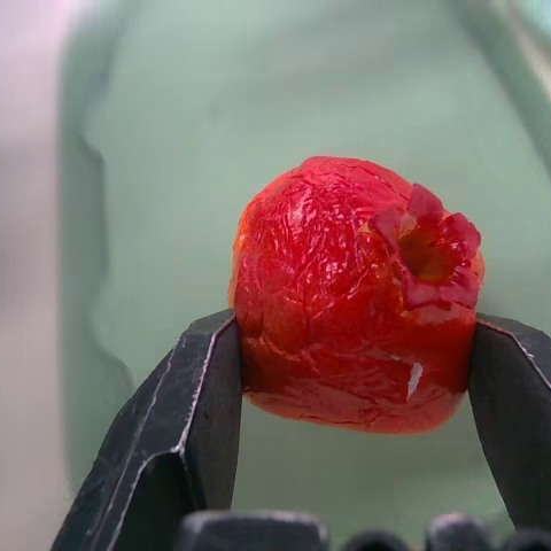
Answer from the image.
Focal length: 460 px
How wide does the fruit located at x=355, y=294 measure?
About 4.8 cm.

